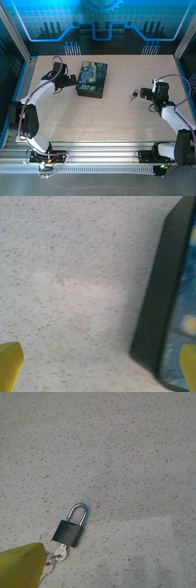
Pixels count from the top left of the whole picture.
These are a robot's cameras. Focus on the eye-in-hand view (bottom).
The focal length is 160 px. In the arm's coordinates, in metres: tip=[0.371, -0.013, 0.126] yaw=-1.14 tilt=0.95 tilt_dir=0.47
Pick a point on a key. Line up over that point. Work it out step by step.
Key: at (62, 553)
Spot straight below the gripper: (129, 564)
Offset right in the picture ~ -0.085 m
Offset up in the picture ~ 0.013 m
Picture right, in the arm's axes = (cos(yaw), sin(yaw)) = (cos(-1.14), sin(-1.14)) = (0.418, -0.909)
Picture up, in the arm's axes = (-sin(yaw), cos(yaw)) = (0.909, 0.418)
Move = offset right * picture right + offset up * picture up = -0.085 * (0.418, -0.909) + 0.013 * (0.909, 0.418) = (-0.024, 0.083) m
New position = tip + move = (0.371, -0.013) + (-0.024, 0.083) = (0.347, 0.070) m
Length of the move = sqrt((-0.024)**2 + 0.083**2) = 0.086 m
Lined up already (within 0.02 m)? 0.086 >= 0.02, so no
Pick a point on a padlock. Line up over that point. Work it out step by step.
Padlock: at (67, 532)
Spot straight below the gripper: (129, 564)
Offset right in the picture ~ -0.078 m
Offset up in the picture ~ 0.037 m
Picture right, in the arm's axes = (cos(yaw), sin(yaw)) = (cos(-1.14), sin(-1.14)) = (0.418, -0.909)
Picture up, in the arm's axes = (-sin(yaw), cos(yaw)) = (0.909, 0.418)
Move = offset right * picture right + offset up * picture up = -0.078 * (0.418, -0.909) + 0.037 * (0.909, 0.418) = (0.001, 0.086) m
New position = tip + move = (0.371, -0.013) + (0.001, 0.086) = (0.372, 0.073) m
Length of the move = sqrt(0.001**2 + 0.086**2) = 0.086 m
Lined up already (within 0.02 m)? 0.086 >= 0.02, so no
